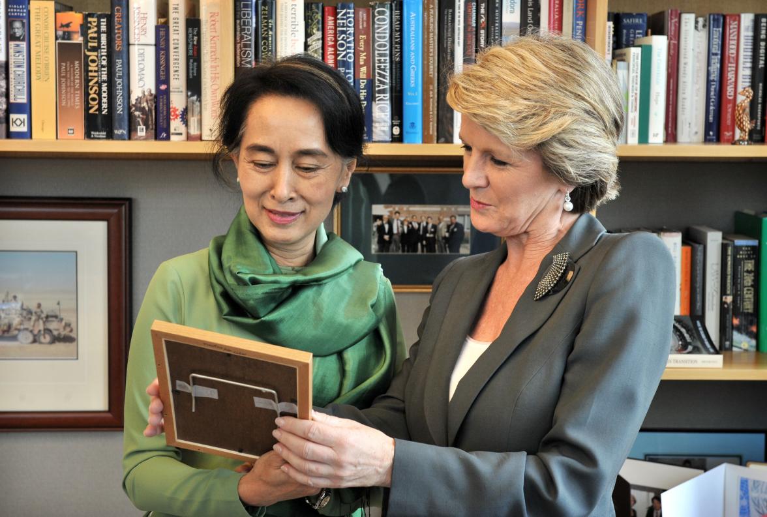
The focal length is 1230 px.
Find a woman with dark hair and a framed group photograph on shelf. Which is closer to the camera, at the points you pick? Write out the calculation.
Woman with dark hair: at (269, 286), depth ≈ 166.6 cm
Framed group photograph on shelf: at (410, 224), depth ≈ 220.3 cm
Depths: 166.6 < 220.3
Answer: woman with dark hair
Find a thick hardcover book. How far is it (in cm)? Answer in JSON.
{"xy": [364, 65], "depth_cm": 198.5}
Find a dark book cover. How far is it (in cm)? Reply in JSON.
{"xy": [714, 77], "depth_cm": 204.0}
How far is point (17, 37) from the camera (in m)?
1.962
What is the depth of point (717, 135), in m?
2.053
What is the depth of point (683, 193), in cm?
221.0
